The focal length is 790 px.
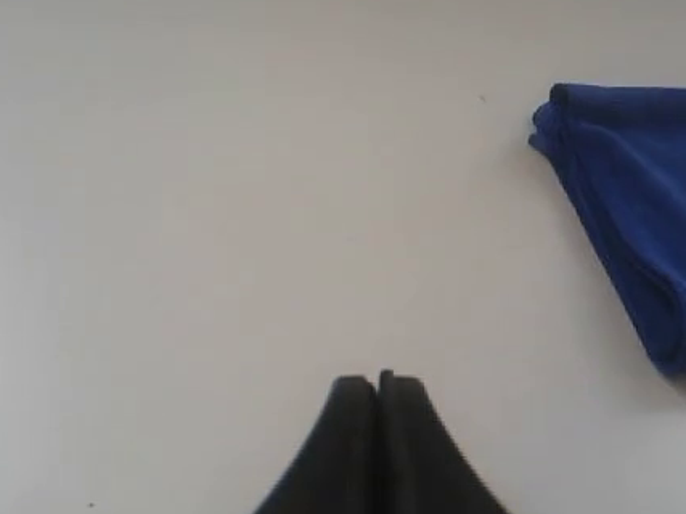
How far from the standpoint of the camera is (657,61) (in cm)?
43.6

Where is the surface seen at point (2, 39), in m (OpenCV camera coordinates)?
(-0.172, -0.110, 0.403)

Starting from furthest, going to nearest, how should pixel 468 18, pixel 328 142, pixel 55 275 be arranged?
pixel 468 18
pixel 328 142
pixel 55 275

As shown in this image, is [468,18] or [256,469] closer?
[256,469]

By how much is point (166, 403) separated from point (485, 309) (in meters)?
0.121

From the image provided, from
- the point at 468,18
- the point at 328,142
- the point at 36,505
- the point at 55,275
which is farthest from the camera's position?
the point at 468,18

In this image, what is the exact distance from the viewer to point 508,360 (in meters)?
0.283

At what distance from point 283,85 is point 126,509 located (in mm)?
227

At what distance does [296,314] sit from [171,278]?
0.162 feet

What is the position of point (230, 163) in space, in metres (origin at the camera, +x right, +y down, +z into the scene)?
(-0.049, -0.041, 0.348)

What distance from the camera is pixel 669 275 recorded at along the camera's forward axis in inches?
11.65

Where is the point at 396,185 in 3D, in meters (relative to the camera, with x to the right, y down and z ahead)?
(0.023, -0.032, 0.346)

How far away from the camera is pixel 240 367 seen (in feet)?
0.892

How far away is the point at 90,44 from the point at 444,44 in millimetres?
187

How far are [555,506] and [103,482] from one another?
0.446 ft

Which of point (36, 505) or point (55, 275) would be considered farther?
point (55, 275)

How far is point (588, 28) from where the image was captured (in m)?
0.459

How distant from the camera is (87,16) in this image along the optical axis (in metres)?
0.426

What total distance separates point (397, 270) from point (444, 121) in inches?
4.17

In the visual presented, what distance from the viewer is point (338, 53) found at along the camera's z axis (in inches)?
16.47

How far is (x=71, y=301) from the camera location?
287mm

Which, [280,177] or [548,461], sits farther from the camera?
[280,177]

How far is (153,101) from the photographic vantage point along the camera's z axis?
1.234 ft
